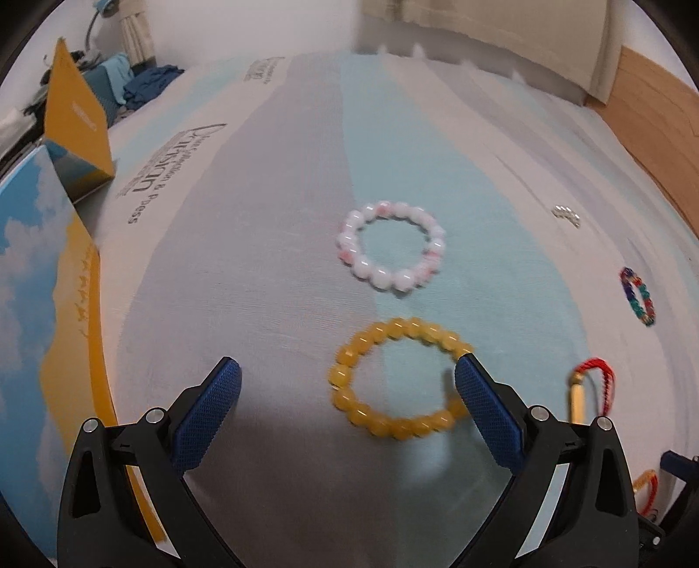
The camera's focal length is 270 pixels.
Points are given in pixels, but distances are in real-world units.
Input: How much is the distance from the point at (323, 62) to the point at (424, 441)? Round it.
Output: 0.90 m
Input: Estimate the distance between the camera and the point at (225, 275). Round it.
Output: 0.15 m
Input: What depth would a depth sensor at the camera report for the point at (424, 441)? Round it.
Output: 0.10 m
